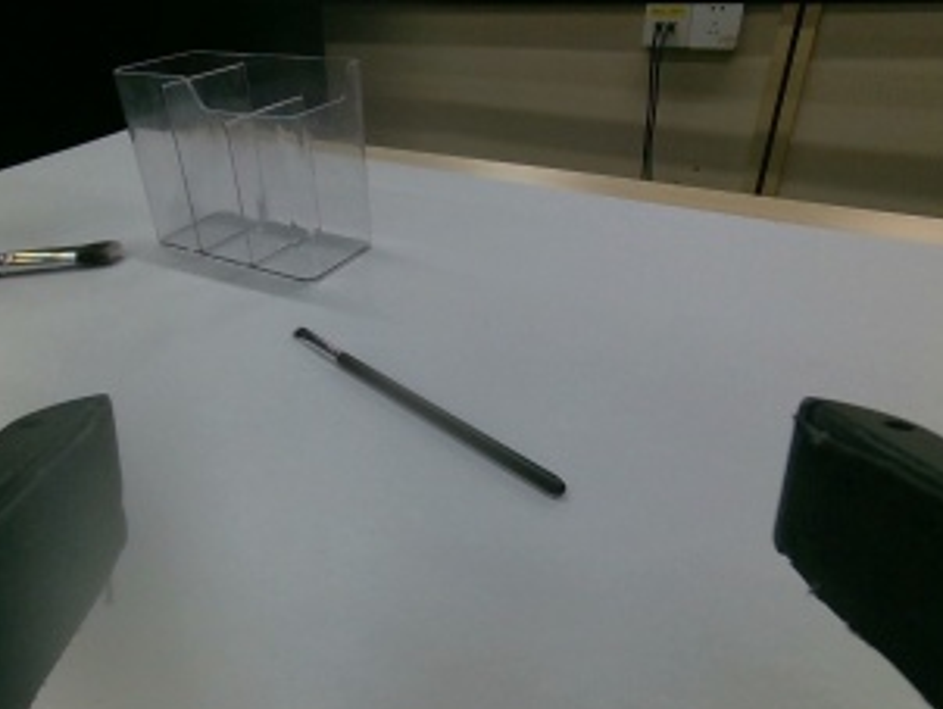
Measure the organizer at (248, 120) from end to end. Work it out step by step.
Real size ≈ 12.3 cm
Endpoints: (236, 55), (251, 266)
Size in pixels = √((251 - 236)² + (266 - 55)²) = 212 px
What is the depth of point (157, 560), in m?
0.20
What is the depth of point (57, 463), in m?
0.07
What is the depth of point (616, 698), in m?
0.16
